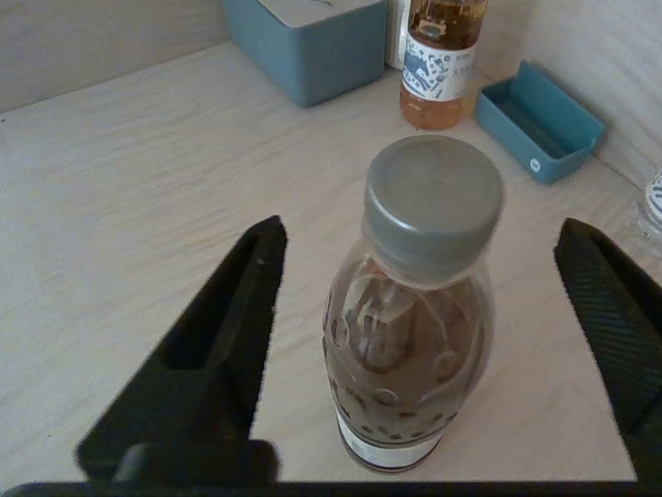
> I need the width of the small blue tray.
roughly 7.6 cm
